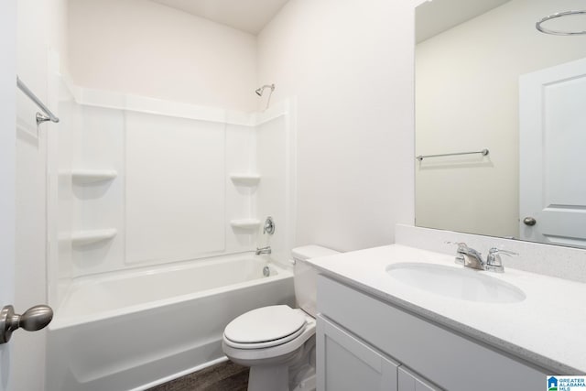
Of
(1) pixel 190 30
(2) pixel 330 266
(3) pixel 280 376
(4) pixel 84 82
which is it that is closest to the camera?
(2) pixel 330 266

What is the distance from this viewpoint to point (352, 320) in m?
0.86

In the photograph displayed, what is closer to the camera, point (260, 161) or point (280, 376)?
point (280, 376)

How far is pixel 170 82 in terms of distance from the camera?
2.27m

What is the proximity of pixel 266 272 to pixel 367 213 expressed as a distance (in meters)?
1.15

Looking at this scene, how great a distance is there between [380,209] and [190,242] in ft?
5.61

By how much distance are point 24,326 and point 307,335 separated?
1.23 metres

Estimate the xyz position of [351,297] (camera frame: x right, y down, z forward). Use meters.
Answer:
(0.20, 0.34, 0.86)

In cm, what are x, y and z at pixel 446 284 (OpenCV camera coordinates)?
(58, 34, 97)

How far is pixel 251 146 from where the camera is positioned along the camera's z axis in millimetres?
2627

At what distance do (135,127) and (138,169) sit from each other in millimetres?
342

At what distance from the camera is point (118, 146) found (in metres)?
2.01

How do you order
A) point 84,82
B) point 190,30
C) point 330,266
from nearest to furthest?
point 330,266
point 84,82
point 190,30

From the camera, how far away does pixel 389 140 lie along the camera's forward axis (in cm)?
134

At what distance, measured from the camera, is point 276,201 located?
7.48 feet

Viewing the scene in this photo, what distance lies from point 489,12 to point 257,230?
2258 mm

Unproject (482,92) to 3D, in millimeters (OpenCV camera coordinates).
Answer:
(782, -424, 1052)

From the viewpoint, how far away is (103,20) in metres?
1.98

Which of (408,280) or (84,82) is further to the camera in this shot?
(84,82)

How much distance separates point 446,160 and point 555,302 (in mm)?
664

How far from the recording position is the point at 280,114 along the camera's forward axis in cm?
220

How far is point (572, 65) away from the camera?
2.69 feet

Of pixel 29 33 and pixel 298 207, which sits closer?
pixel 29 33
